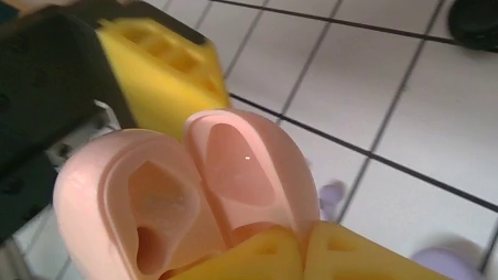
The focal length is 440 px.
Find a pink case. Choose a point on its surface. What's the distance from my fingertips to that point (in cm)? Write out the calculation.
Where the fingertips would meet: at (304, 250), depth ≈ 9.3 cm
Pink case: at (149, 205), depth ≈ 9.2 cm
Ahead = object depth - fingertip depth = 9.2 - 9.3 = -0.1 cm
Right of the fingertips ≈ -3.3 cm
Down from the fingertips ≈ -1.0 cm
Straight-line distance = √(ahead² + right² + down²) = √((-0.1)² + (-3.3)² + (-1.0)²) = 3.4 cm
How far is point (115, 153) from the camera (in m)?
0.084
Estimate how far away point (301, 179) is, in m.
0.093
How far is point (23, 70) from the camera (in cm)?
15.7
